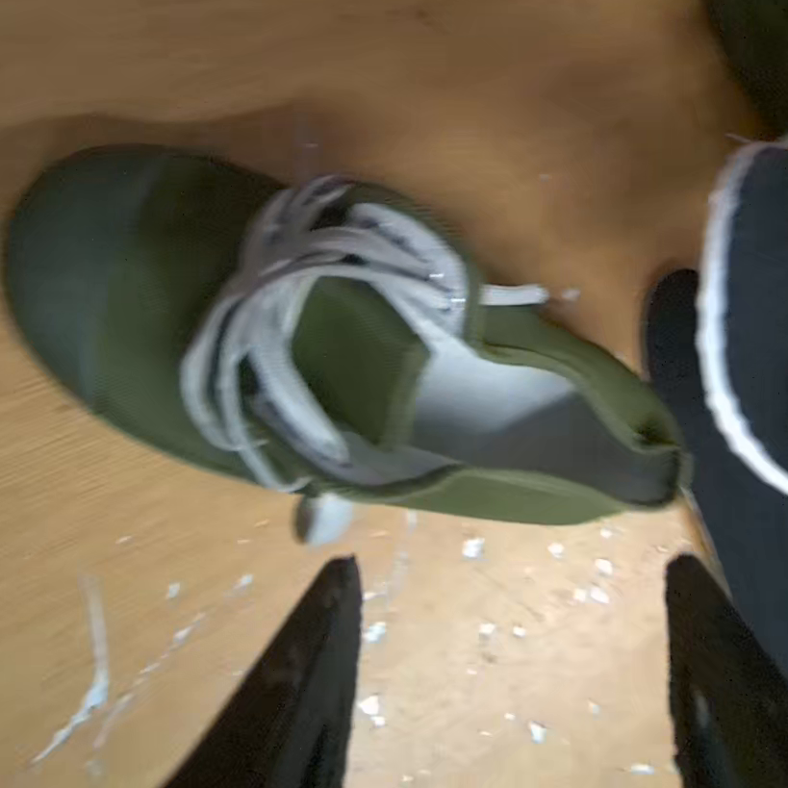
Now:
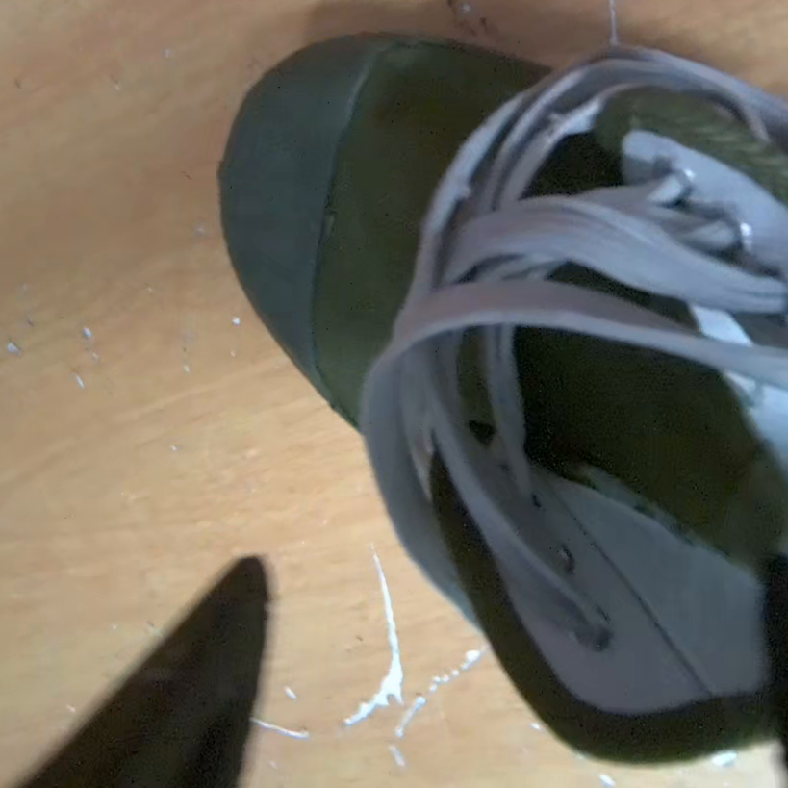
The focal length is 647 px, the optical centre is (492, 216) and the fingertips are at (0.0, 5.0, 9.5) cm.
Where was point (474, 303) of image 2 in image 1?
[305, 269]
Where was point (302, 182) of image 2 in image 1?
[98, 238]
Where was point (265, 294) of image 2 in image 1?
[43, 323]
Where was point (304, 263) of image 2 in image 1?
[94, 294]
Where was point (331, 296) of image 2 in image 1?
[110, 319]
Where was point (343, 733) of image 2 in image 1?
[30, 774]
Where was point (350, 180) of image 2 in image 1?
[141, 235]
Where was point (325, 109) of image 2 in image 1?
[122, 189]
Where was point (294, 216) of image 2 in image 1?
[87, 262]
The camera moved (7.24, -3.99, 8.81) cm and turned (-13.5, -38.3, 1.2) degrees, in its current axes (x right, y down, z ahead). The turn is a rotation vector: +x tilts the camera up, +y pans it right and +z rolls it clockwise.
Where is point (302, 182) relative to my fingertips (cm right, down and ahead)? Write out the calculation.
Same point in image 1: (98, 238)
Lens distortion: small
Without the rotation = (98, 238) rotated by (13.5, 38.3, -1.2) degrees = (569, 89)
Disparity in x = 569 − 302 = 267 px
Pixels from centre = 569 − 492 = 77 px
Depth = (focal length × move right − pixels from centre × move ahead) / disparity = (647 × 7.24 − 77 × 8.81) / 267 = (4684.28 − 678.37) / 267 = 4005.91 / 267 = 15.0 cm
Right of the camera = (x − centre x) × depth / focal length = (302 − 492) × 15.0 / 647 = -4.4 cm
Down from the camera = (y − centre y) × depth / focal length = (182 − 216) × 15.0 / 647 = -0.8 cm
From the fingertips = (right, down, depth) − fingertips = (-4.4, -0.8, 15.0) − (0.0, 5.0, 9.5) = (-4.4, -5.8, 5.5) cm
If I closed now, would that point be between the fingertips? no
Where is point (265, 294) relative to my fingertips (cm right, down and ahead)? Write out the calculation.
Same point in image 1: (43, 323)
Lens distortion: small
Without the rotation = (43, 323) rotated by (13.5, 38.3, -1.2) degrees = (535, 162)
Disparity in x = 535 − 265 = 270 px
Pixels from centre = 535 − 492 = 43 px
Depth = (focal length × move right − pixels from centre × move ahead) / disparity = (647 × 7.24 − 43 × 8.81) / 270 = (4684.28 − 378.83) / 270 = 4305.45 / 270 = 15.9 cm
Right of the camera = (x − centre x) × depth / focal length = (265 − 492) × 15.9 / 647 = -5.6 cm
Down from the camera = (y − centre y) × depth / focal length = (294 − 216) × 15.9 / 647 = 1.9 cm
From the fingertips = (right, down, depth) − fingertips = (-5.6, 1.9, 15.9) − (0.0, 5.0, 9.5) = (-5.6, -3.1, 6.4) cm
If I closed now, would that point be between the fingertips? no
